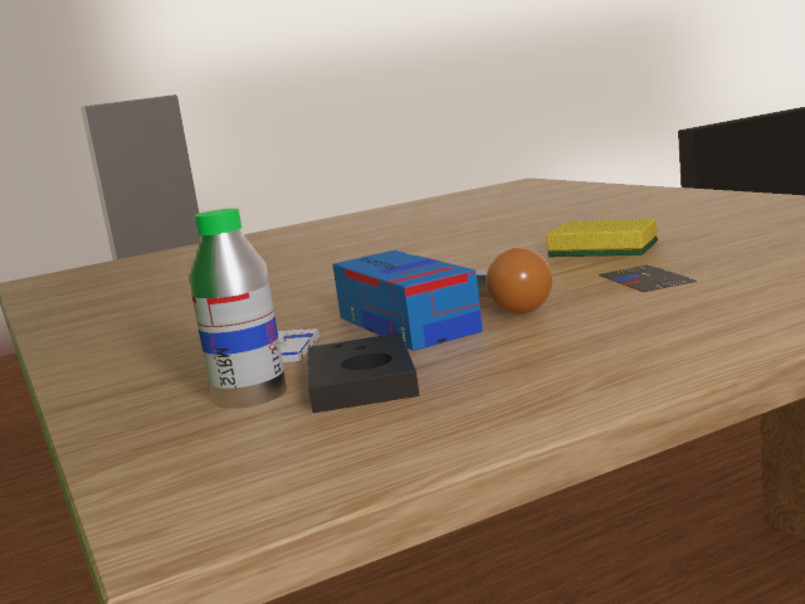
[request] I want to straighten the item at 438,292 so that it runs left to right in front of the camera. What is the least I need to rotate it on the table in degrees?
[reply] 63
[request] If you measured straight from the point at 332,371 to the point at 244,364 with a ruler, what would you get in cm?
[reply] 6.0
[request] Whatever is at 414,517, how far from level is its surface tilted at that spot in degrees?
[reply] 90
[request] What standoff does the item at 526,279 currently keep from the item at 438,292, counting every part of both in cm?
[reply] 2.5
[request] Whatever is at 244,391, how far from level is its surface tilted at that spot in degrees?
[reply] 90
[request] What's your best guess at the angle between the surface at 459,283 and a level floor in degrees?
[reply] 90
